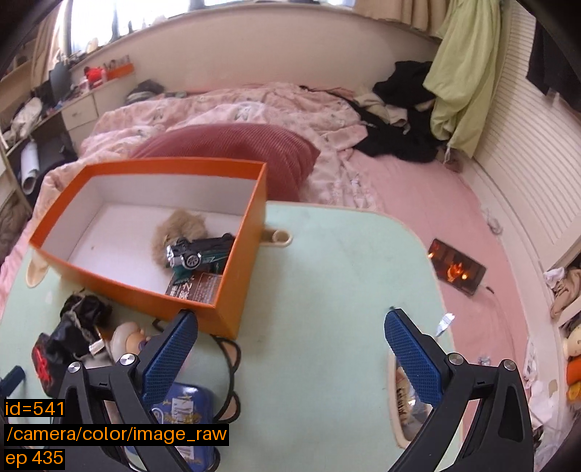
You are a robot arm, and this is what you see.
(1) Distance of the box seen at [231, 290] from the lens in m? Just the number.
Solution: 0.129
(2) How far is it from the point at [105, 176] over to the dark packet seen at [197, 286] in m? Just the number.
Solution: 0.206
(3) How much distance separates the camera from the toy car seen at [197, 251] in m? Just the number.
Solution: 0.157
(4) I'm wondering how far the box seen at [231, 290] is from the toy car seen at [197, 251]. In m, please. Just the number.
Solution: 0.049
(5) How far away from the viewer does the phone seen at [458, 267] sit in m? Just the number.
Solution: 0.381
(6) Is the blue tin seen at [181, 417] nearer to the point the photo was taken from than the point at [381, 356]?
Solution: yes
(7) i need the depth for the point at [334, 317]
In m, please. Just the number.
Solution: 0.171
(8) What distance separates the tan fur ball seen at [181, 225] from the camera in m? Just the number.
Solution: 0.176
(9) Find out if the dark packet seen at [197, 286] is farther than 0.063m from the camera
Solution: yes
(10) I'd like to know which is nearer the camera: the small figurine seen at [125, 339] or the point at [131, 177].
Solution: small figurine seen at [125, 339]
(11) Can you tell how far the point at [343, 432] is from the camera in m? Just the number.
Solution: 0.113
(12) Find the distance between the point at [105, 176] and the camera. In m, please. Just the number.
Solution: 0.195
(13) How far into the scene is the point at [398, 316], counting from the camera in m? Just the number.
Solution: 0.096
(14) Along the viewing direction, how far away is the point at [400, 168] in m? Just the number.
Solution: 0.664
